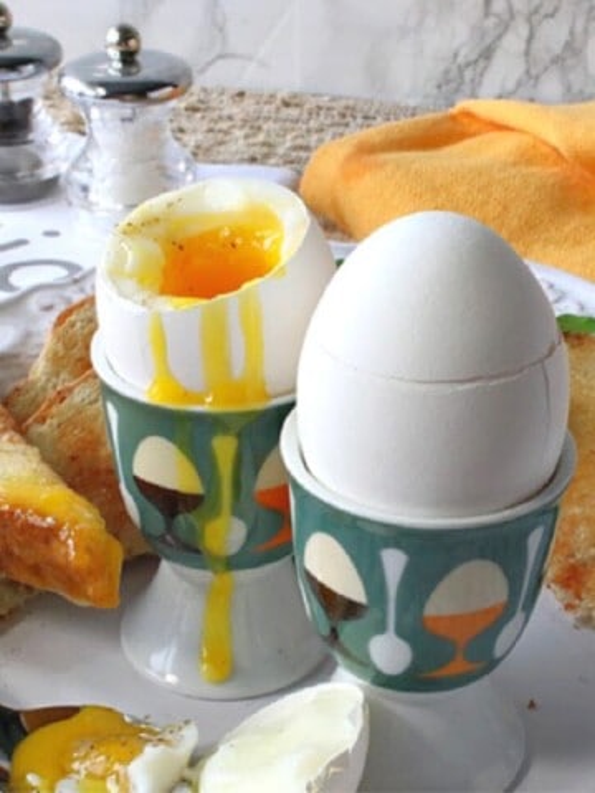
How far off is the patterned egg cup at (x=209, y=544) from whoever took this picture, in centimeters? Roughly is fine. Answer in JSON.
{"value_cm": 43}
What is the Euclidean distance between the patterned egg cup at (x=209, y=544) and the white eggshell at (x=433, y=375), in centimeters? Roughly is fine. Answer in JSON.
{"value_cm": 8}
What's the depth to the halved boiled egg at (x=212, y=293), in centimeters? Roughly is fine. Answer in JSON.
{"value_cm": 43}
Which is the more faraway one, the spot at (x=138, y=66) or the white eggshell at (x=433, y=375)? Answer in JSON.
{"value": "spot at (x=138, y=66)"}
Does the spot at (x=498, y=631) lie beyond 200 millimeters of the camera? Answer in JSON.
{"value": true}
